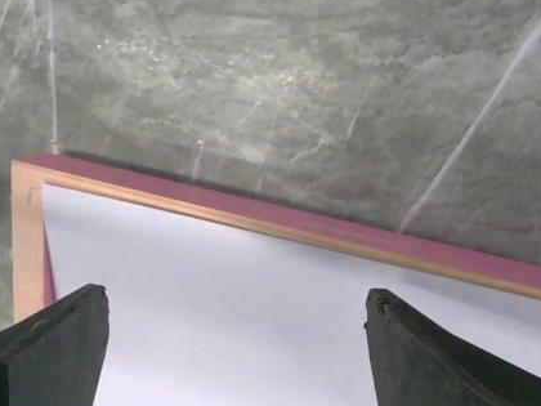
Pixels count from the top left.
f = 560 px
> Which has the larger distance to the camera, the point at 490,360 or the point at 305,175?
The point at 305,175.
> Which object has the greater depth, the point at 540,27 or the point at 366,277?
The point at 366,277.
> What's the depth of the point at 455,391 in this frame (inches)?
3.3 inches.
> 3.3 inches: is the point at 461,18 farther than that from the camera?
Yes.
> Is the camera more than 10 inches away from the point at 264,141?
No.
